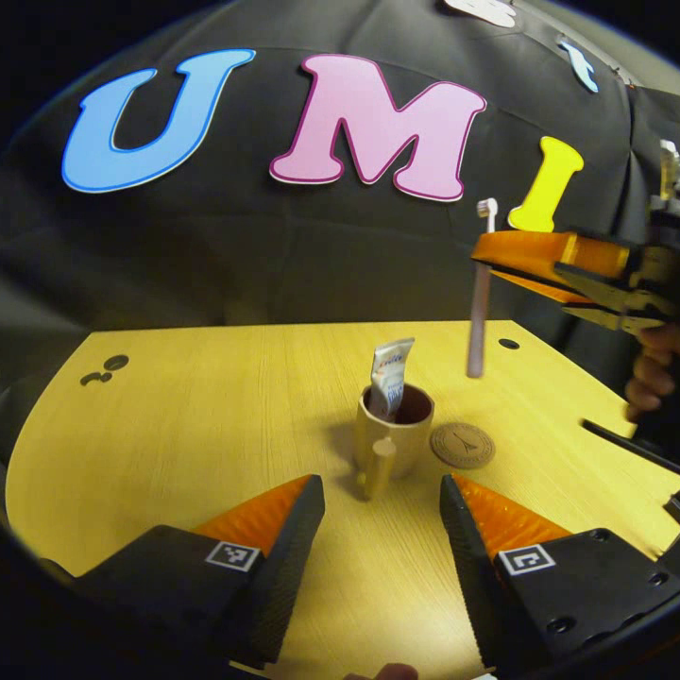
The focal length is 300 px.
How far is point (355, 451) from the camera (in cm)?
33.2
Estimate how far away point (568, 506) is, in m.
0.282
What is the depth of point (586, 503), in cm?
28.4
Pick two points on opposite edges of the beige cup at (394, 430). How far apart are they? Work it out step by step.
Real span: about 7.6 cm
Edges: (354, 424), (427, 435)
Apparent span = sqrt((427 - 354)^2 + (435 - 424)^2) = 74 px
